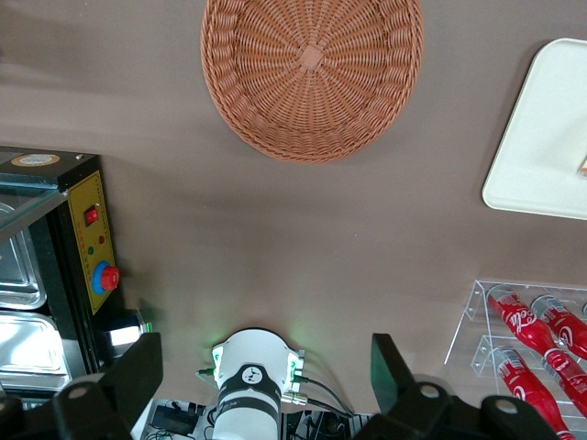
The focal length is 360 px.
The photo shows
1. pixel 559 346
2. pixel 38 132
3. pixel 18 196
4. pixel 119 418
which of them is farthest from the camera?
pixel 559 346

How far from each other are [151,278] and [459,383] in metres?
0.735

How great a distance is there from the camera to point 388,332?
0.761 metres

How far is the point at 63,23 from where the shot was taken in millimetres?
503

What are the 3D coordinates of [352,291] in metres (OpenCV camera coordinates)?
(0.113, 0.132, 0.712)

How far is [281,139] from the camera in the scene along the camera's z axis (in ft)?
1.774

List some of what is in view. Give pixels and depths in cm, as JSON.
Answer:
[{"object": "basket", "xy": [312, 73], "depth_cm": 52.1}, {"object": "tray", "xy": [540, 137], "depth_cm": 56.5}]

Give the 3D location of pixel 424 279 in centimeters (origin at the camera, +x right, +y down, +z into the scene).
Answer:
(25.2, 10.7, 69.7)

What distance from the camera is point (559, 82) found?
527mm

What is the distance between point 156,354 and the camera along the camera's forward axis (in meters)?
0.145

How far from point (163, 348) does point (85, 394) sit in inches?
30.04

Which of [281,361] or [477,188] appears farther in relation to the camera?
[281,361]

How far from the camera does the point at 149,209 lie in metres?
0.635

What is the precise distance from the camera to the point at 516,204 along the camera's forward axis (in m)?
0.616

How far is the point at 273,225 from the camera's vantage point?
64.7 cm

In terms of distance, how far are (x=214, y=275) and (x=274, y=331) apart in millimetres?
188

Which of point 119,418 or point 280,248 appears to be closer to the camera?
point 119,418

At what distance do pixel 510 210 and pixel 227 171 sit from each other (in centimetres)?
49.8
